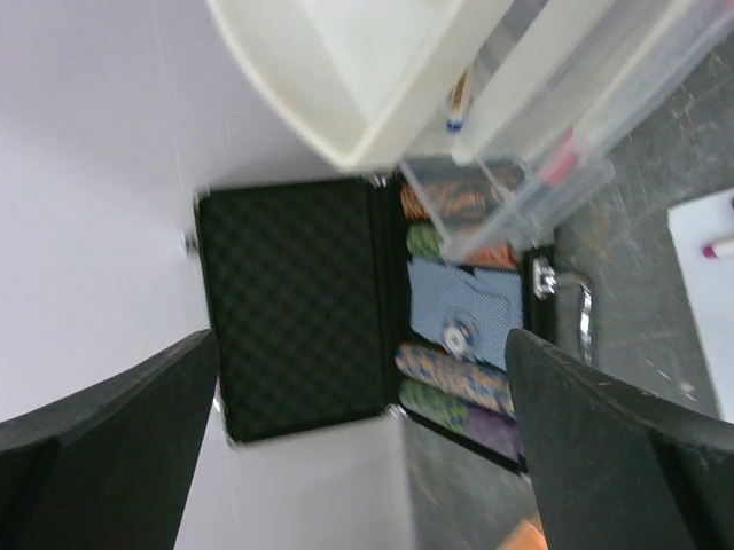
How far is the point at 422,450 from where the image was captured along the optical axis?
0.66 m

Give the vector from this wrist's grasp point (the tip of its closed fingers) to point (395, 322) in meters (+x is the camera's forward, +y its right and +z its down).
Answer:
(0.452, 0.036, 0.039)

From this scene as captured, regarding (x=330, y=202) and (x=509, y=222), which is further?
(x=330, y=202)

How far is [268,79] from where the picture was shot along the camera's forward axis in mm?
285

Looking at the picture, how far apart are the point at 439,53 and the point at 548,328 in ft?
0.97

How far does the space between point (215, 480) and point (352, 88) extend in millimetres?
489

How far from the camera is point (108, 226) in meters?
0.52

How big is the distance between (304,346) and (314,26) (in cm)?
36.2

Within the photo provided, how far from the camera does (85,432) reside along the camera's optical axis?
77 millimetres

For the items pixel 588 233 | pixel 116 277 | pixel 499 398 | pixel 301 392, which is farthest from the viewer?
pixel 301 392

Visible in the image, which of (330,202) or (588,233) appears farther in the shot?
(330,202)

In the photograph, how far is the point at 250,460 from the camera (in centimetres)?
60.7

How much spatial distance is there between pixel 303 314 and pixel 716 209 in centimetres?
40.7

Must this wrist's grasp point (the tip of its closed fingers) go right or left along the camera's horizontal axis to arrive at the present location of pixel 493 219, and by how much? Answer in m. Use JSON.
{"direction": "right", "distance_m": 0.065}

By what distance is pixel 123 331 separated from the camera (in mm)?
529

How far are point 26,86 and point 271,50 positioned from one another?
32.3cm

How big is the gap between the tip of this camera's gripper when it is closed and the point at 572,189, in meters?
0.16

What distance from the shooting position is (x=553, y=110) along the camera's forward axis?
0.31 m

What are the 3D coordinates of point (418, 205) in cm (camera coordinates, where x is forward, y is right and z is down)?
(51.9, 5.3, -7.2)

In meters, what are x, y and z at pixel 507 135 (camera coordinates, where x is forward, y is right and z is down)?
(0.310, 0.088, -0.087)

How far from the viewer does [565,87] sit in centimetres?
29.0

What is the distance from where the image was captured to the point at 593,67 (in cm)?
28.8

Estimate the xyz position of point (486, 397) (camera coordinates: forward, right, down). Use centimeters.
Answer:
(47.9, 11.6, 11.8)

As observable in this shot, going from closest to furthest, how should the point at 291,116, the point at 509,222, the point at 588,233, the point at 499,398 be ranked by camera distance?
the point at 509,222
the point at 291,116
the point at 588,233
the point at 499,398

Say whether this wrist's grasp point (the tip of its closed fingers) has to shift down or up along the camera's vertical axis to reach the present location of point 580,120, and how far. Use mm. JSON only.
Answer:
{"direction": "up", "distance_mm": 94}

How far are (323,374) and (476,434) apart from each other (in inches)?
7.65

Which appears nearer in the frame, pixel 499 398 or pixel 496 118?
pixel 496 118
